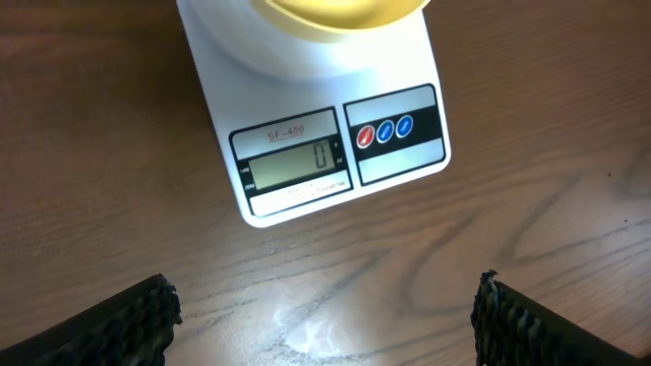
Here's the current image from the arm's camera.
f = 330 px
Robot, how far are your fingertips from the display at (296,166)?
[1] 4.8 inches
[2] 9.4 inches
=> [1] 4.8 inches
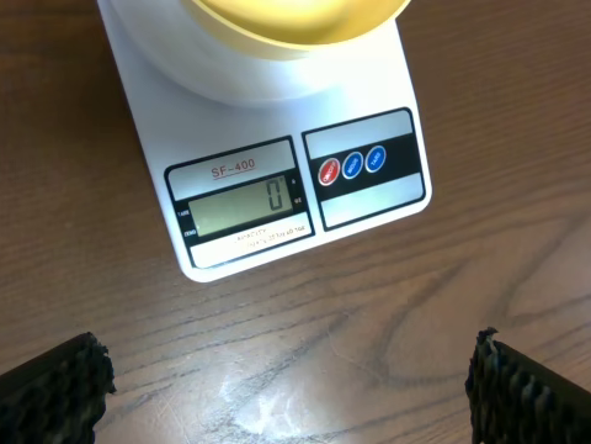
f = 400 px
Robot, how far are your fingertips from the bowl at (294,28)?
[1] 6.1 inches
[2] 12.5 inches
[3] 25.7 inches
=> [1] 6.1 inches
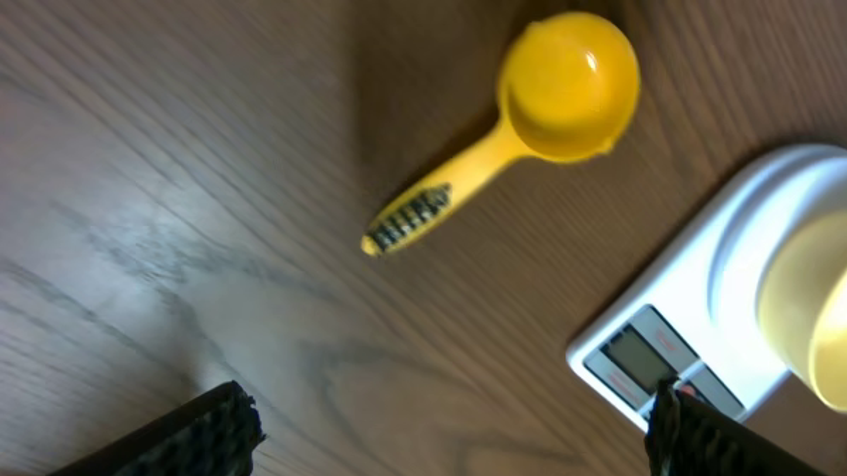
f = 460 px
Robot, how far are your fingertips from the scoop at (566,85)?
[1] 1.5 inches
[2] 4.4 inches
[3] 2.6 inches
[4] 7.4 inches
=> [4] 7.4 inches
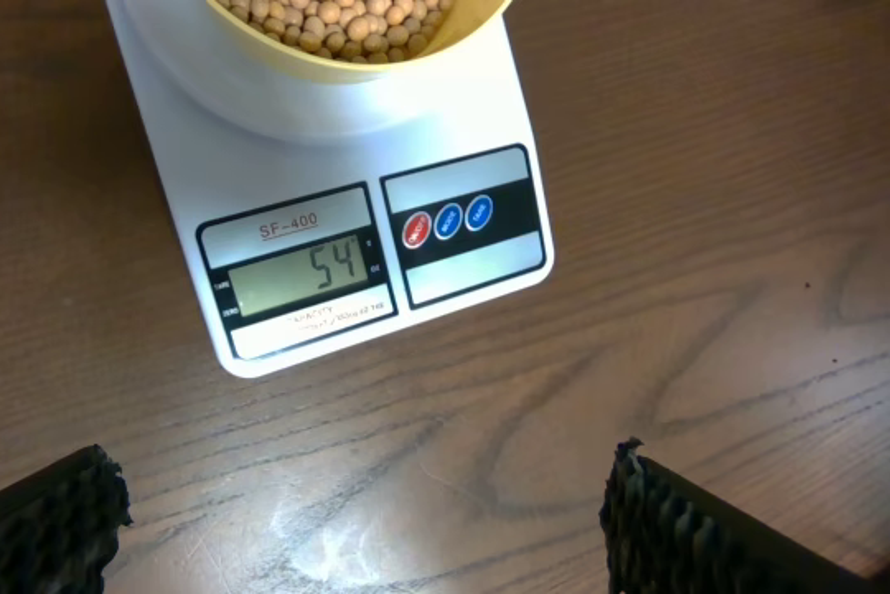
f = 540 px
Robot, how far are your fingertips from the bowl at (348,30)?
[1] 2.8 inches
[2] 5.8 inches
[3] 4.0 inches
[4] 2.0 inches
=> [2] 5.8 inches
